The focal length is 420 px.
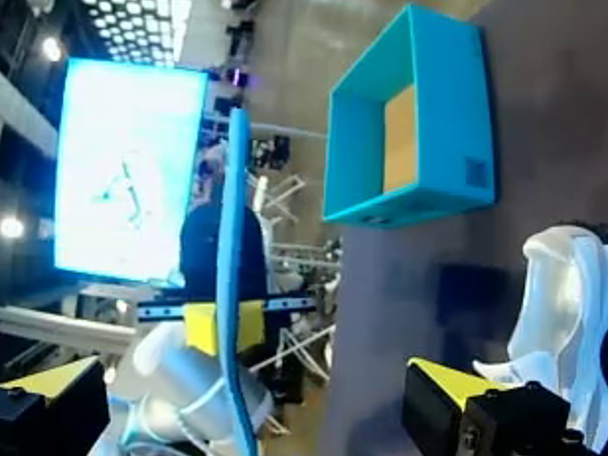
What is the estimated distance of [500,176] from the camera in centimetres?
55.8

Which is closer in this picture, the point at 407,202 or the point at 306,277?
the point at 407,202

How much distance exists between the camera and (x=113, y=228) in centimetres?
181.1

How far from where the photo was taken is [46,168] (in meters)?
6.36

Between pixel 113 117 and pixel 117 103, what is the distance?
0.07 metres

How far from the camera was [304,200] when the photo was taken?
424.0 centimetres

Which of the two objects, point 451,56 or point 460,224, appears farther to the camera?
point 460,224

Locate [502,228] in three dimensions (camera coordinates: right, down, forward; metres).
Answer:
(0.284, 0.002, 0.546)

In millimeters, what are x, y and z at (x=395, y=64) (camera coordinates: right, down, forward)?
(182, -311, 743)

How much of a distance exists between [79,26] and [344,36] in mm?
5856

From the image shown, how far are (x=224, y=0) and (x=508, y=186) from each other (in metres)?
7.26

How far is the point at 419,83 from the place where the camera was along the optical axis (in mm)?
540

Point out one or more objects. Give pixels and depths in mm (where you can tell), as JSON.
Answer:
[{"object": "sneaker", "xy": [571, 322], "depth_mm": 323}, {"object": "insole", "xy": [228, 299]}]

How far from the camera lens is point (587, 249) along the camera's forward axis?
32.3 centimetres

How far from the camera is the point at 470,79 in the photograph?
57.6cm

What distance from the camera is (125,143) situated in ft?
5.57

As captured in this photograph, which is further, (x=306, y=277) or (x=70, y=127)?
(x=306, y=277)

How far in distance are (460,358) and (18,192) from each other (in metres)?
7.26
